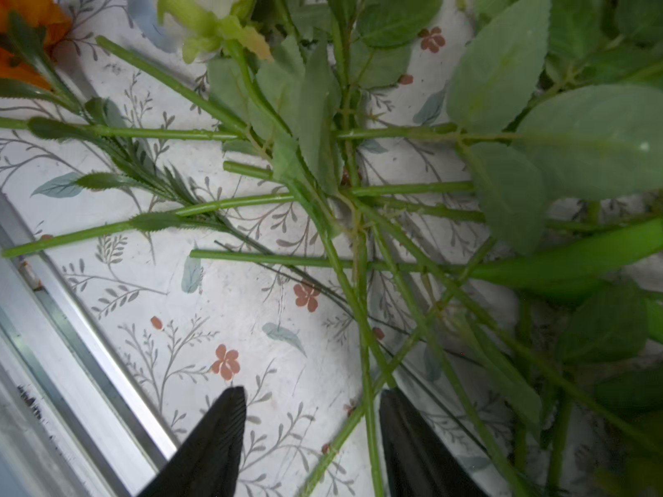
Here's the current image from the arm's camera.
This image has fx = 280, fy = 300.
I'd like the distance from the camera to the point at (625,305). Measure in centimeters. 14.3 cm
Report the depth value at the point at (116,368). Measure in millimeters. 167 mm
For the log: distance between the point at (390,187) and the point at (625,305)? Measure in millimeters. 124 mm
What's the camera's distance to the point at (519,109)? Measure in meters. 0.123 m
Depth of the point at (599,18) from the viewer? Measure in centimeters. 13.8 cm
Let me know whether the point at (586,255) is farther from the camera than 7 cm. Yes
